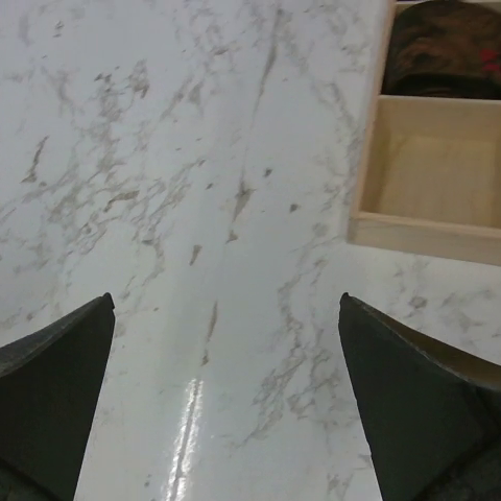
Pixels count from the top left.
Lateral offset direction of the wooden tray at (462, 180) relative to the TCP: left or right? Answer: right
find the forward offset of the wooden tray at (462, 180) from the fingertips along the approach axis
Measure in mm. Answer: 180 mm
